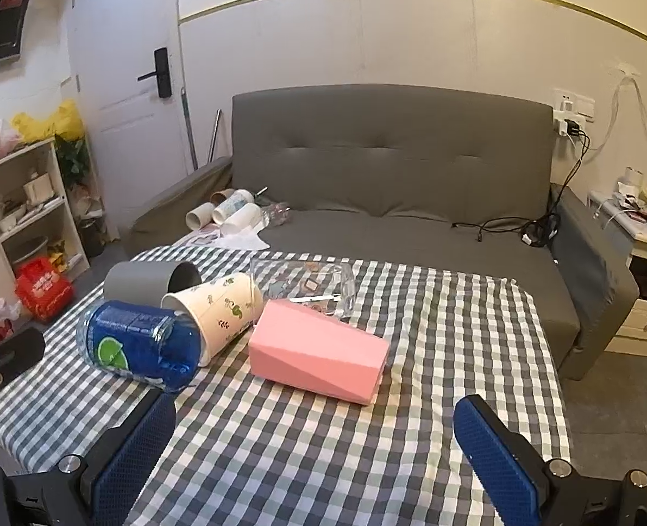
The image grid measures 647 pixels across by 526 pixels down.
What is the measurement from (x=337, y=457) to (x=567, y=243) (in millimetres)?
923

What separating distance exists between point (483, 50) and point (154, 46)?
1424mm

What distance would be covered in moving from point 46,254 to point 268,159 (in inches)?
54.44

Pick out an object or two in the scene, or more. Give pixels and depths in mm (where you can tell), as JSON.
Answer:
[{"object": "grey cup", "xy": [143, 283], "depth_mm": 306}, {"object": "pink faceted cup", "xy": [319, 351], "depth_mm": 235}, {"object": "lime label", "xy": [137, 343], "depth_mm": 233}, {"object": "clear glass", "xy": [306, 283]}]

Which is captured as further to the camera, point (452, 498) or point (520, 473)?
point (452, 498)

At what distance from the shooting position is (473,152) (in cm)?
97.8

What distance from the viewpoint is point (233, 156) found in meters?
1.267

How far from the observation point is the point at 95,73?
137.6 centimetres

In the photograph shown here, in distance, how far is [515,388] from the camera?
0.800 ft

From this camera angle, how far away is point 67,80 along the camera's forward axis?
1440mm

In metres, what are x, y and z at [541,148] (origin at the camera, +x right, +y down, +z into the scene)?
(0.716, -0.399, 0.895)

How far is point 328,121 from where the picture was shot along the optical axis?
43.61 inches

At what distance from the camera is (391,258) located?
863mm

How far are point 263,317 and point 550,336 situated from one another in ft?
2.356

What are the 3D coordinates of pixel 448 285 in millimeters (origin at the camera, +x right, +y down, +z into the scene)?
(147, 24, 373)

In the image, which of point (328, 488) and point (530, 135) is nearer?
point (328, 488)

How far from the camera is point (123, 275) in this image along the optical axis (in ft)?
1.043

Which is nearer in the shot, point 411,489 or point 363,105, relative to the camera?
point 411,489
